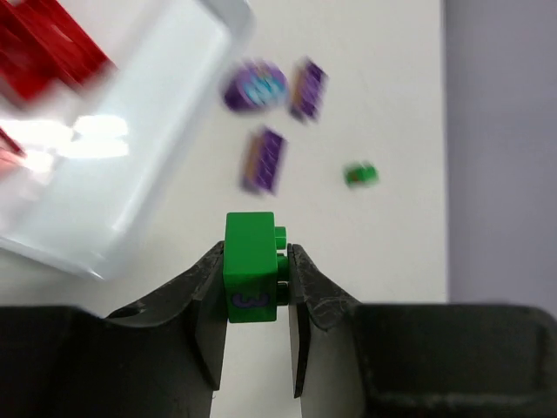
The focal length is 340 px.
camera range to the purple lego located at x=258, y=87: 33.3 cm.
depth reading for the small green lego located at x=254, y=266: 12.2 cm.
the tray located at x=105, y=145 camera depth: 27.3 cm.
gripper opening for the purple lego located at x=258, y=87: 6.2 cm.
